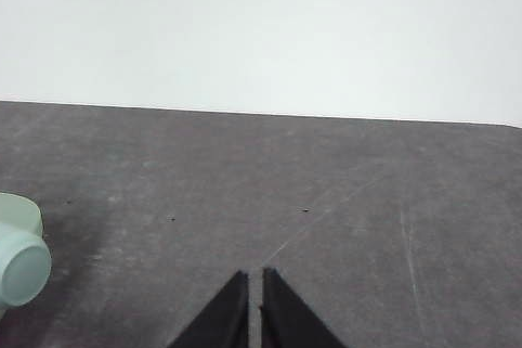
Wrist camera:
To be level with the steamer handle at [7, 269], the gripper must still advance 5.7 cm.
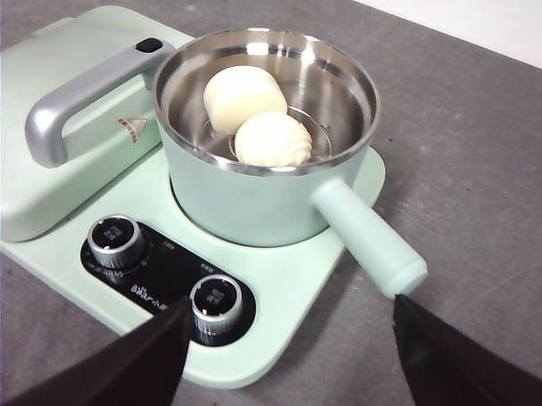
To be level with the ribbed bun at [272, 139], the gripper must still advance 17.7 cm.
